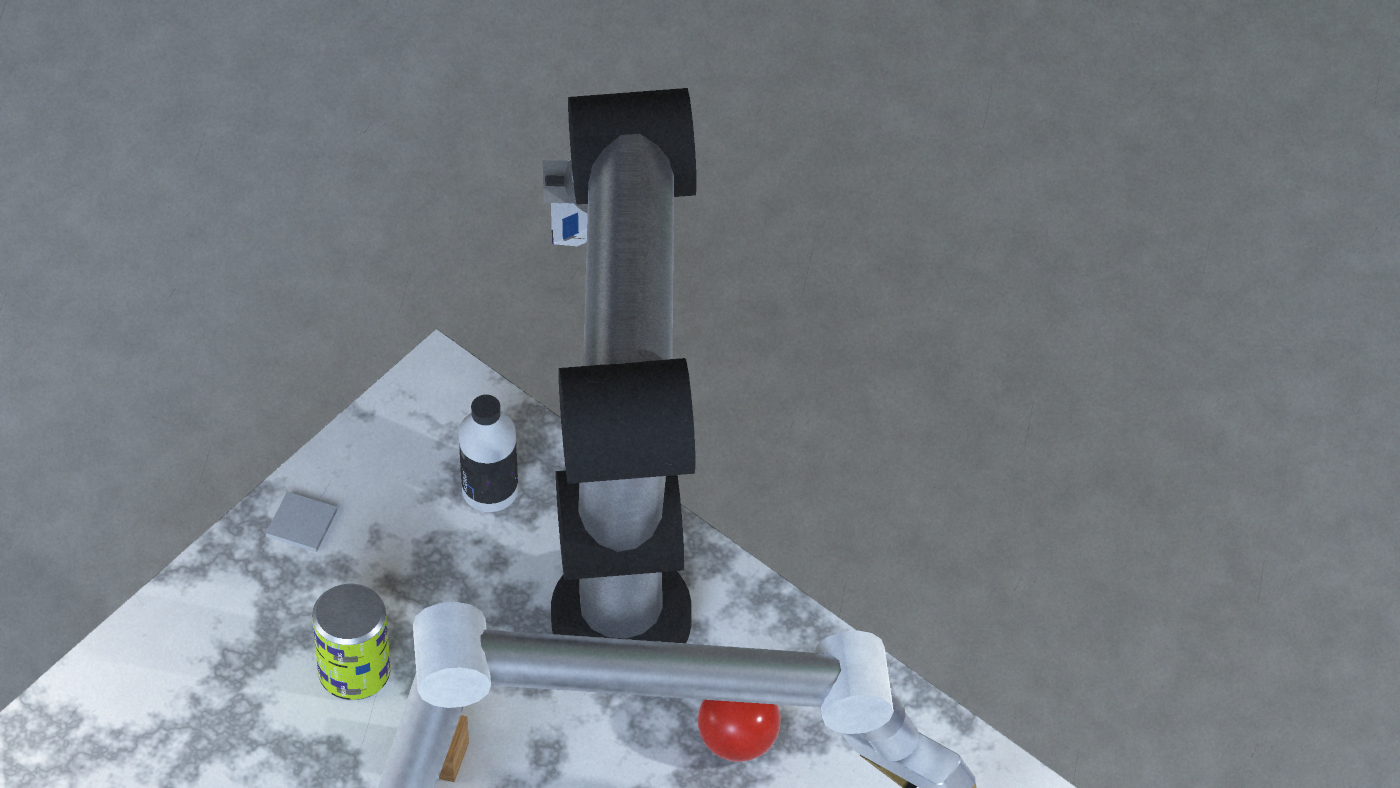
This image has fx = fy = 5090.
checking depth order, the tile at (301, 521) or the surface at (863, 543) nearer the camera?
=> Looks like the tile at (301, 521).
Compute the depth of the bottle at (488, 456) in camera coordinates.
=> About 5.24 m from the camera.
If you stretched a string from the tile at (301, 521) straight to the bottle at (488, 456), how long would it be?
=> Around 0.22 m.
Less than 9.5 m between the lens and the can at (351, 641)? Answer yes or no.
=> Yes.
